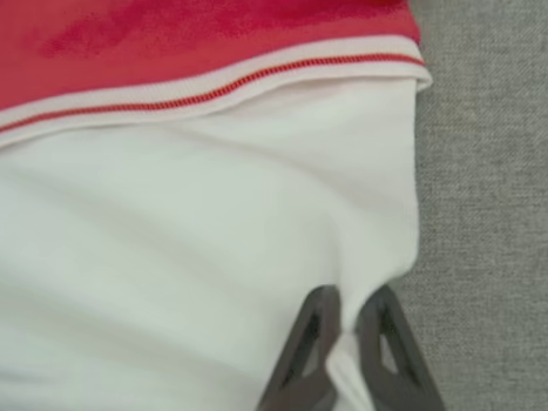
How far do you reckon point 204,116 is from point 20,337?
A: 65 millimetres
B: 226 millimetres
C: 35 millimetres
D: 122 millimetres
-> A: 65 millimetres
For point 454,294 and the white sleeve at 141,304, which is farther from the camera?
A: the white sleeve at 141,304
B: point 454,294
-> B: point 454,294
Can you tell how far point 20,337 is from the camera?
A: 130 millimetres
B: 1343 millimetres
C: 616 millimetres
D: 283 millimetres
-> A: 130 millimetres
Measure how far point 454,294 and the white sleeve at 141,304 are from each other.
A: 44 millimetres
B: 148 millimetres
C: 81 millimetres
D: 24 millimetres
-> C: 81 millimetres
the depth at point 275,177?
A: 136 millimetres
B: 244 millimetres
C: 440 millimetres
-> A: 136 millimetres
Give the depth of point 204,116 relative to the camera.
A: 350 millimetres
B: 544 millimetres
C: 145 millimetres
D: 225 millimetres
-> C: 145 millimetres
